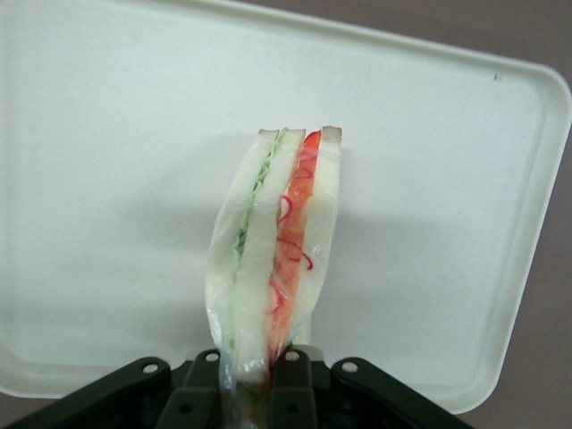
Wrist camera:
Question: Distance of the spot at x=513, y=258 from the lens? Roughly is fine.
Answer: ~0.27 m.

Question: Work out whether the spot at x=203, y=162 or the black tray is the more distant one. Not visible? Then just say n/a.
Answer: n/a

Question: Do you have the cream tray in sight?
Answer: Yep.

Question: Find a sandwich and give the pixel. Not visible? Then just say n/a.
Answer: x=273, y=258

